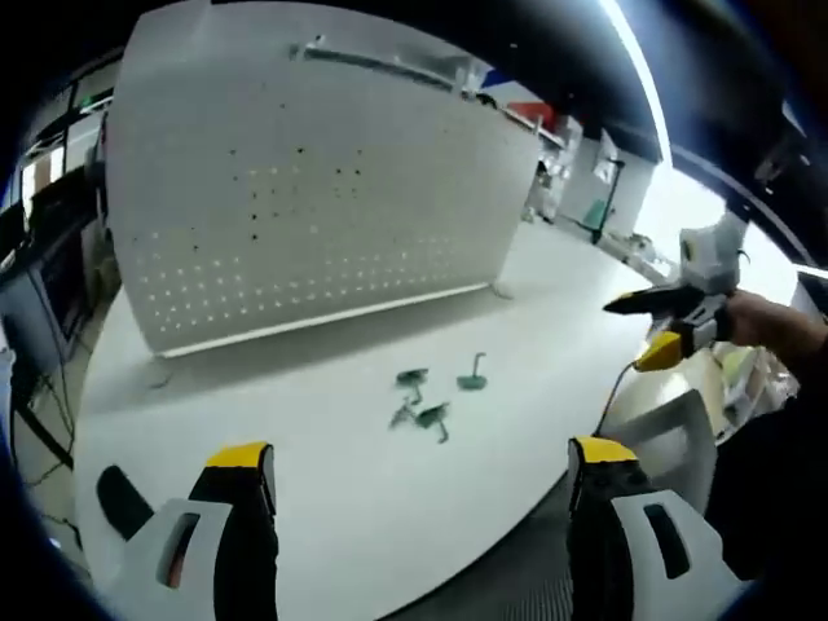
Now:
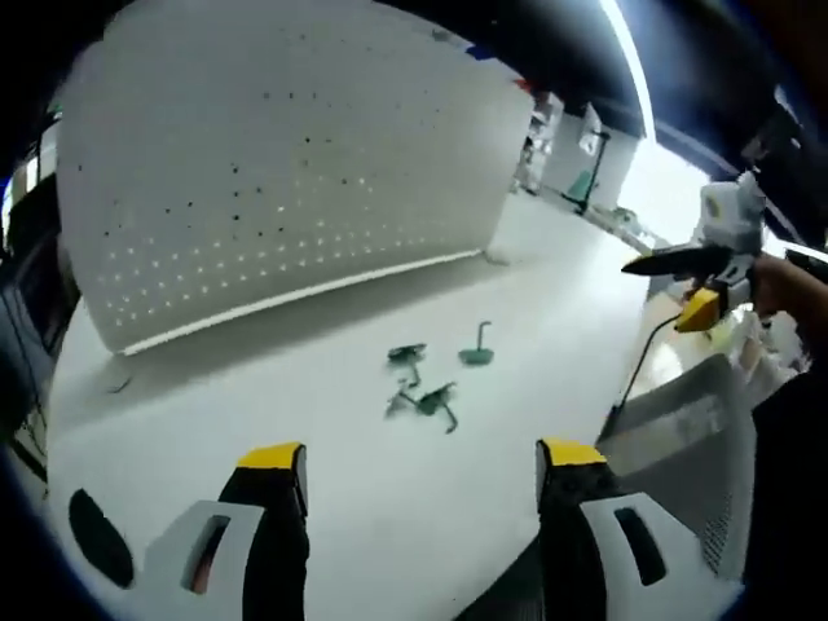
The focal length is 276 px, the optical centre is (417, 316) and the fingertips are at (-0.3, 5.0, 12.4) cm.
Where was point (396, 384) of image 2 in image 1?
[401, 400]
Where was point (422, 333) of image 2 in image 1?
[427, 359]
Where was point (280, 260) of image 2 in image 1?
[292, 294]
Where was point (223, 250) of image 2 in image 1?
[245, 282]
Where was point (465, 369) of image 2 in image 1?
[461, 392]
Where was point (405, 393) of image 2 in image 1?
[408, 409]
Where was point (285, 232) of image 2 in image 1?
[300, 270]
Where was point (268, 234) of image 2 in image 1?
[285, 272]
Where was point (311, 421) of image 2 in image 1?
[324, 427]
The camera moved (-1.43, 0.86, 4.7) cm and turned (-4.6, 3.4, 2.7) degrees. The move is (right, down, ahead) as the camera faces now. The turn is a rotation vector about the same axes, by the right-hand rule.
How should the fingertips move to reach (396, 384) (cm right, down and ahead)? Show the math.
In image 1: (401, 400)
Lens distortion: small
Without the rotation = (401, 400) rotated by (4.6, -3.4, -2.7) degrees = (388, 378)
Parallax in x = 388 - 396 = -8 px, too small to triangulate
Estimated depth: about 27.1 cm
Right of the camera = (x - centre x) * depth / focal length = (396 - 417) * 27.1 / 276 = -2.1 cm
Down from the camera = (y - centre y) * depth / focal length = (384 - 316) * 27.1 / 276 = 6.7 cm
Offset = (right, down, depth) - fingertips = (-2.1, 6.7, 27.1) - (-0.3, 5.0, 12.4) = (-1.8, 1.7, 14.7) cm
Between the fingers? no
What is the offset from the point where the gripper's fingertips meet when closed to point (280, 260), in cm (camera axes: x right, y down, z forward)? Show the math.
In image 1: (292, 294)
Lens distortion: too large to triangulate
Estimated depth: about 29.7 cm
Right of the camera: about -16.5 cm
Down from the camera: about -6.7 cm
Offset = (right, down, depth) - fingertips = (-16.5, -6.7, 29.7) - (-0.3, 5.0, 12.4) = (-16.2, -11.7, 17.3) cm
Between the fingers? no
